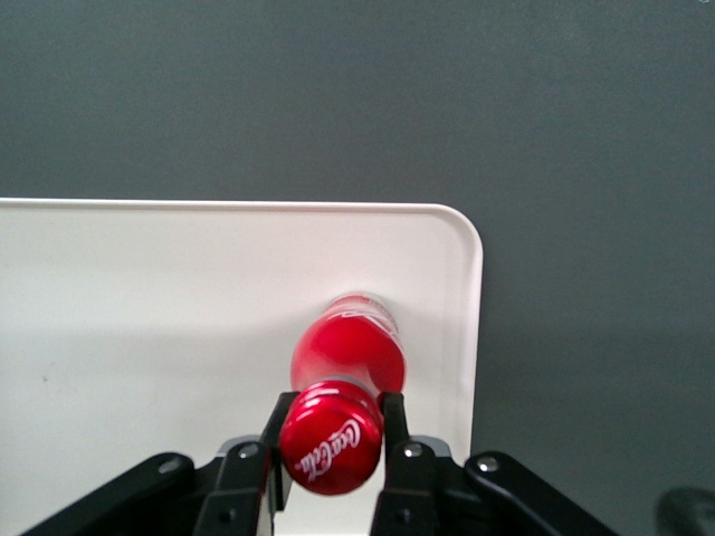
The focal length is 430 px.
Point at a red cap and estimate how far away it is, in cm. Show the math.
Location: (331, 434)
Opposite edges: (313, 490), (352, 384)
Size in the image = √((352 − 313)² + (490 − 384)²) = 113 px
Actual size ≈ 3.2 cm
Depth = focal length × actual size / size in the image = 430 × 3.2 / 113 = 12.2 cm
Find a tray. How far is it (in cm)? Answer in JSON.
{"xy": [154, 317], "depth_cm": 30.4}
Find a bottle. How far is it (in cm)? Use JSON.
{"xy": [349, 357], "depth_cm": 17.3}
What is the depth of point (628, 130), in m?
0.284
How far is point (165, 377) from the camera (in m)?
0.312
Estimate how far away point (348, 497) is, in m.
0.328
